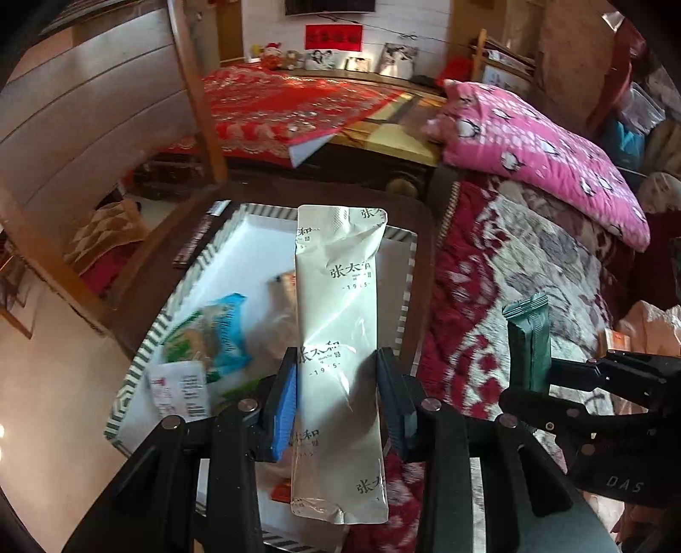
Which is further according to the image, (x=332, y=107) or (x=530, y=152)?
(x=332, y=107)

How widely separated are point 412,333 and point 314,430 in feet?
0.584

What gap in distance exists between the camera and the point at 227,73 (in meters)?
1.013

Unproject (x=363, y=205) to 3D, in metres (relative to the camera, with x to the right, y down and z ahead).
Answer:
(0.036, -0.120, 0.377)

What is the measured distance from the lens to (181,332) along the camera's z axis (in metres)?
0.211

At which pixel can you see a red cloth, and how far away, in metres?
(290,106), 0.668 metres

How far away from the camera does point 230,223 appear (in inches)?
11.87

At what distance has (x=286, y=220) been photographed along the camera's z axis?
32.3cm

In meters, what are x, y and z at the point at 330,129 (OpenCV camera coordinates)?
(-0.020, -0.359, 0.523)

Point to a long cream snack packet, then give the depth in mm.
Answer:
[339, 340], 111 mm

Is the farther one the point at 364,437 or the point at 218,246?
the point at 218,246

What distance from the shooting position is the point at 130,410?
0.171 metres

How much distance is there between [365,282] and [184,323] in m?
0.190

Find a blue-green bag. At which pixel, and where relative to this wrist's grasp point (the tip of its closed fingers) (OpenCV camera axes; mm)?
(213,332), offset (-115, 7, 87)

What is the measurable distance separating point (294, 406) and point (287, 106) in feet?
2.807

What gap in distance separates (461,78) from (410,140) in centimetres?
111.0

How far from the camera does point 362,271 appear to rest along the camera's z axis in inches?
4.80

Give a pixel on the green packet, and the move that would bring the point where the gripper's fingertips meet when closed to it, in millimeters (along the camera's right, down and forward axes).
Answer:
(528, 340), offset (103, -5, -17)

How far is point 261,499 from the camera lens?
0.501 ft

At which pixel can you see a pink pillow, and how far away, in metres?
(541, 149), 0.343 metres

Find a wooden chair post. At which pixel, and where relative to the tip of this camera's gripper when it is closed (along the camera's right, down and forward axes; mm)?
(196, 89), offset (-224, -342, 145)

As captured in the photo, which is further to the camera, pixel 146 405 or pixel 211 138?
pixel 211 138

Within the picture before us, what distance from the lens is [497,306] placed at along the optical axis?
282 mm
